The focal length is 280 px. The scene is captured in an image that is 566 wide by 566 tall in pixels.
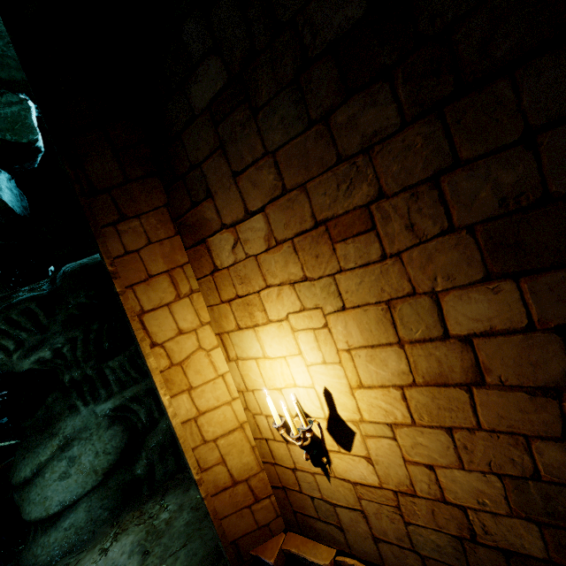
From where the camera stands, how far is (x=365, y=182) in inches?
73.9

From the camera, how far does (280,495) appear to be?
3.45 m

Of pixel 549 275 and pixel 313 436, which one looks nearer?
pixel 549 275

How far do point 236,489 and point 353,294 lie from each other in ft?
9.64

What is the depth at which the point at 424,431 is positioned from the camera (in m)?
2.13

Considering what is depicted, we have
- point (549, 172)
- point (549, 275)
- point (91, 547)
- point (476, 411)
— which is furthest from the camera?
point (91, 547)

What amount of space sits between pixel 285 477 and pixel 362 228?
2993 mm

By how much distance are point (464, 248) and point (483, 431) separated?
4.11ft

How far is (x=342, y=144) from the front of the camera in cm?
189

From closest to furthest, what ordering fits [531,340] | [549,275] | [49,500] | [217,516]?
[549,275]
[531,340]
[217,516]
[49,500]

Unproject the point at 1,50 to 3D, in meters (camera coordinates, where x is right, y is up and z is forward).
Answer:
(-9.45, 7.79, 9.49)

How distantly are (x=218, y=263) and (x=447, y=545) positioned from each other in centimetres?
313

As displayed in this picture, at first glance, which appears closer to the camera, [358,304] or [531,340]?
[531,340]

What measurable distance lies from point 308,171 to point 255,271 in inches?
39.7

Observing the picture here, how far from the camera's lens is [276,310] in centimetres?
263

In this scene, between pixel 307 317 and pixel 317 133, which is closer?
pixel 317 133

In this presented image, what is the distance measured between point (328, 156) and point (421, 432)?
7.04 ft

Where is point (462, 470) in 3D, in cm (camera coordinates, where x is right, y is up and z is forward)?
(130, -136, 206)

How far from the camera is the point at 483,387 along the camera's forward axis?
1.82 m

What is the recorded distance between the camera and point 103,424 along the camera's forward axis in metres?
6.21

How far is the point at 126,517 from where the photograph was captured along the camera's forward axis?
18.3 ft

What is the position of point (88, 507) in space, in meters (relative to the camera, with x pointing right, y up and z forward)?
(-3.95, -4.56, 5.76)

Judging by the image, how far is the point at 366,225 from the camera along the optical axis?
6.41ft
